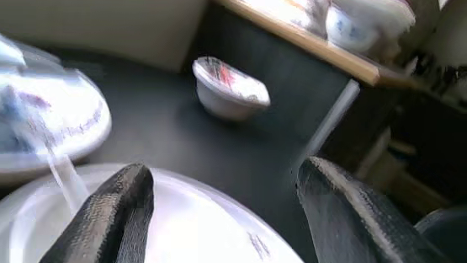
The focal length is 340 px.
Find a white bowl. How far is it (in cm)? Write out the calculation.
Location: (352, 34)
Edges: (326, 21), (373, 44)
Size in the image = sqrt((373 - 326)^2 + (44 - 21)^2) = 52 px
Actual size ≈ 10.4 cm
Depth = focal length * actual size / size in the image = 340 * 10.4 / 52 = 68.0 cm
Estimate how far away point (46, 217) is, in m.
0.195
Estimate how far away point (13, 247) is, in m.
0.174
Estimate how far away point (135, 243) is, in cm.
7.8
